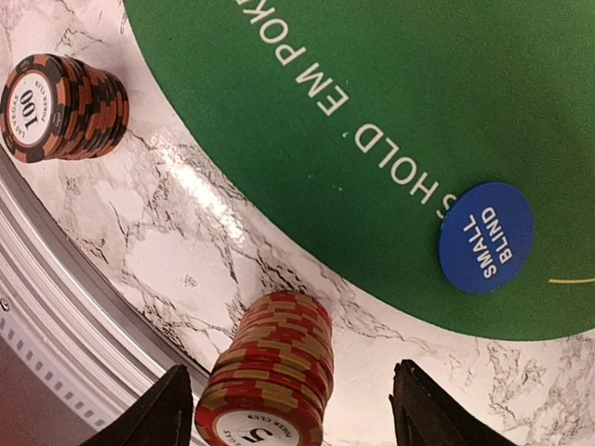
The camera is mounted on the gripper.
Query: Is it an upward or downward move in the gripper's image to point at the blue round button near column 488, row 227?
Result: Up.
